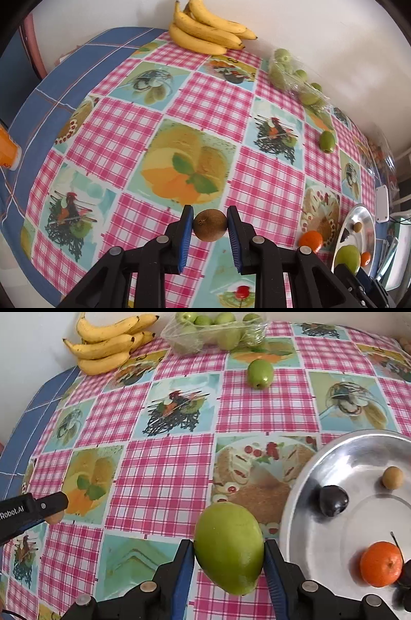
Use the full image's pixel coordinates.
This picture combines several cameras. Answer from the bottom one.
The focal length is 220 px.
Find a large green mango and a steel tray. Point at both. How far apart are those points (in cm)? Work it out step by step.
Large green mango: at (229, 547), depth ≈ 10.5 cm
Steel tray: at (302, 494), depth ≈ 17.6 cm
Difference in the image plane ≈ 6.7 cm
Depth difference = 17.6 - 10.5 = 7.1 cm
Distance = √(difference in the image plane² + depth difference²) = √(6.7² + 7.1²) = 9.8 cm
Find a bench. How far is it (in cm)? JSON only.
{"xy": [170, 472], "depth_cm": 24.3}
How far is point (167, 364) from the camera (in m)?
0.338
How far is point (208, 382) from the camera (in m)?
0.297
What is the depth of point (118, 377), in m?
0.360
